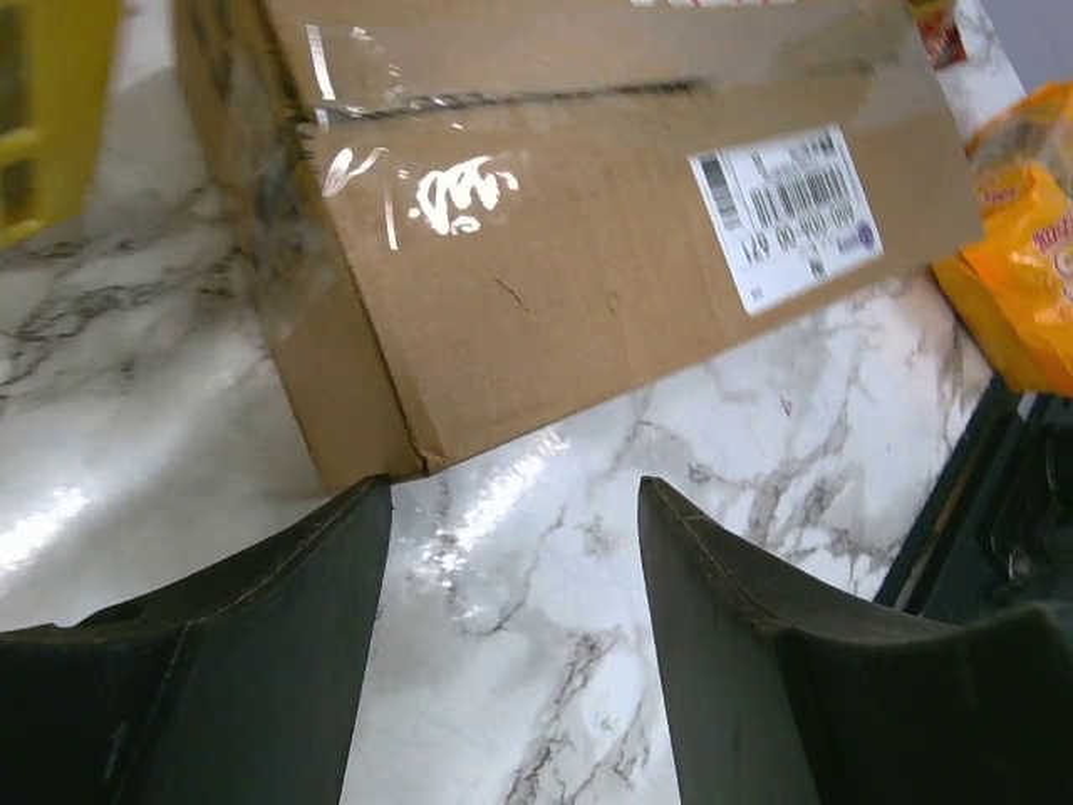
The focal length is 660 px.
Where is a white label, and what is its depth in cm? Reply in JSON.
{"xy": [788, 205], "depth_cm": 19.4}
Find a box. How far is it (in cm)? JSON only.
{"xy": [512, 210], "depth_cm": 14.8}
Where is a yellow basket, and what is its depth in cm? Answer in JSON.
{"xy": [54, 41], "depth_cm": 10.6}
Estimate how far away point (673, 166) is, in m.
0.173
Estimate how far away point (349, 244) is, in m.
0.129
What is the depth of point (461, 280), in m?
0.139
